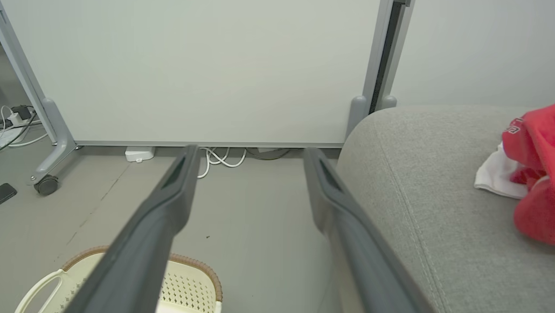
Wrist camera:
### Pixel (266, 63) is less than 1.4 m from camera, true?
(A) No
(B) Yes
B

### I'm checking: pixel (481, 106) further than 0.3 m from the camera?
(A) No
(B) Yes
B

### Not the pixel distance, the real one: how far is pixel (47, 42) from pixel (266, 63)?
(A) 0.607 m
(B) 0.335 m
A

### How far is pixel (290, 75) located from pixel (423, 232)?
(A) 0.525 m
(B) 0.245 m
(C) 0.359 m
A

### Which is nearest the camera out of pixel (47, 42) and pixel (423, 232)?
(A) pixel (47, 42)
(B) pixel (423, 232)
B

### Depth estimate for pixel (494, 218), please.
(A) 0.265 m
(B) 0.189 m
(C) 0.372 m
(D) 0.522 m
A

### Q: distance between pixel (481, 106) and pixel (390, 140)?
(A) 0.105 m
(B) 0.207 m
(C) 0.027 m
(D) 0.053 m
B

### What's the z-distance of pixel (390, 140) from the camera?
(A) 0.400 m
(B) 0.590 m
A

